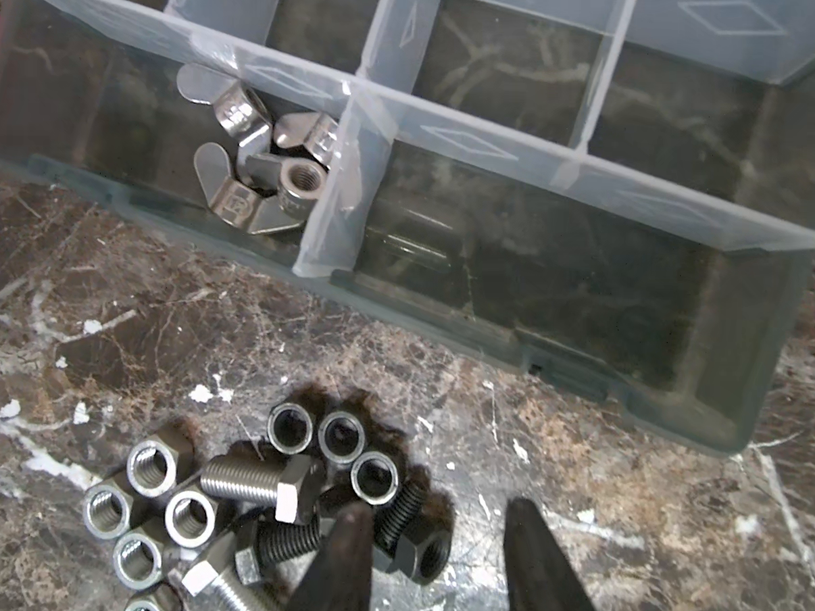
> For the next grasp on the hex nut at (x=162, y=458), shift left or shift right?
Left.
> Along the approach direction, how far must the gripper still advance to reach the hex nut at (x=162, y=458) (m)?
About 0.093 metres.
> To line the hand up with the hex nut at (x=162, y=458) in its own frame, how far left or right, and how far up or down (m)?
Left 0.127 metres / down 0.083 metres.
